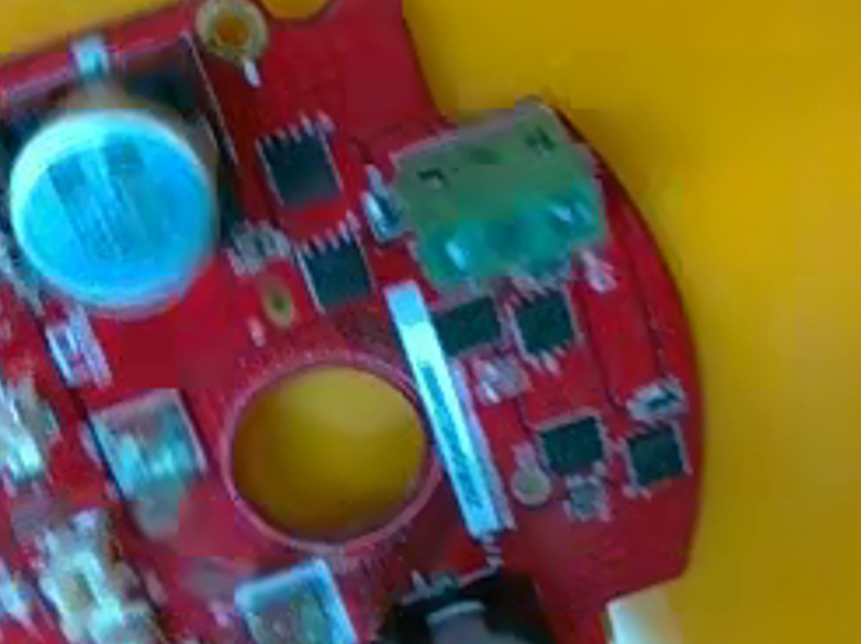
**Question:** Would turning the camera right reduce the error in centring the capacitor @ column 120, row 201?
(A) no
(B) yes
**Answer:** A

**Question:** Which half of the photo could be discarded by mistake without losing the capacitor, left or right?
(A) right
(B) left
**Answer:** A

